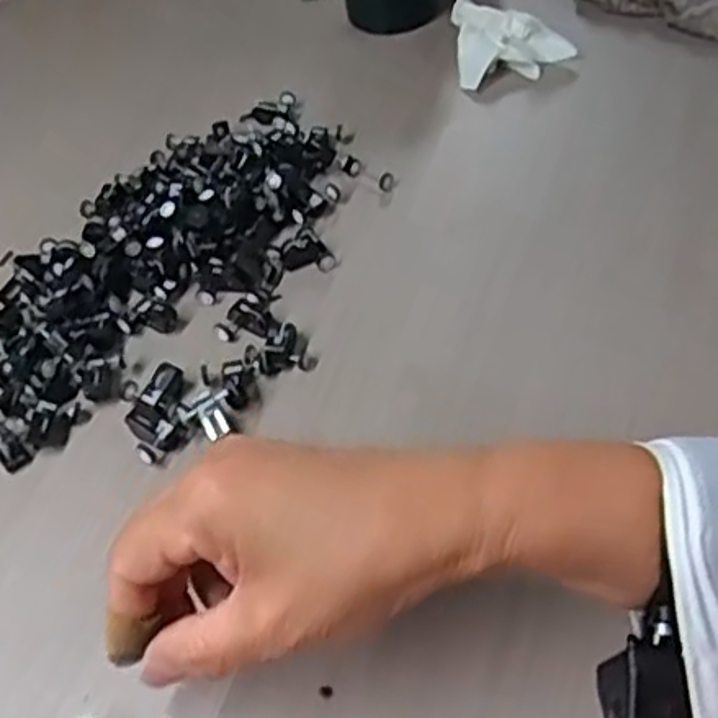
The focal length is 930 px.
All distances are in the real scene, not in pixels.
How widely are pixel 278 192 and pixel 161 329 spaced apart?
109 mm

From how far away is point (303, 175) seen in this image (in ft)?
1.89

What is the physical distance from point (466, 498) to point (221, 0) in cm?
64.9

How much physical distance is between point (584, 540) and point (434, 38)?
1.547 ft

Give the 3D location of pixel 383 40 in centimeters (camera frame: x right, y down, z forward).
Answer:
(1.8, -24.3, 69.1)

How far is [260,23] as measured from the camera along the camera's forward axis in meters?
0.78

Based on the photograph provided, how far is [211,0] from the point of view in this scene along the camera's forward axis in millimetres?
818

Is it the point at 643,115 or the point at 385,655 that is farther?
the point at 643,115

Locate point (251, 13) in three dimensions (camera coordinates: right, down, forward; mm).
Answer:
(-94, -302, 790)

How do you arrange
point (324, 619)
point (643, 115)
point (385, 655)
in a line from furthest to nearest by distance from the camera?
point (643, 115) > point (385, 655) > point (324, 619)

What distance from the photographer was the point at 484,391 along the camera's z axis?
696 millimetres

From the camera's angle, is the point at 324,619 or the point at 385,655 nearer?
the point at 324,619

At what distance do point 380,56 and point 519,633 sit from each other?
488 millimetres

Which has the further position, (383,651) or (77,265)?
(77,265)

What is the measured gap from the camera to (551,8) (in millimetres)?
664

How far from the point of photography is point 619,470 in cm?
31.5

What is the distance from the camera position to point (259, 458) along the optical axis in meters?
0.31

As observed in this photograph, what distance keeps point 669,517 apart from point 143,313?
298 millimetres

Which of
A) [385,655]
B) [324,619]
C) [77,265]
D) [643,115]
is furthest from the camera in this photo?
[643,115]

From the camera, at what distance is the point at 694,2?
63.0cm

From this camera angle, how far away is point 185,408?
0.45 m

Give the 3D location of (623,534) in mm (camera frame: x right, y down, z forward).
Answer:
(84, 55, 303)

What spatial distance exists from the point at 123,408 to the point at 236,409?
0.183ft
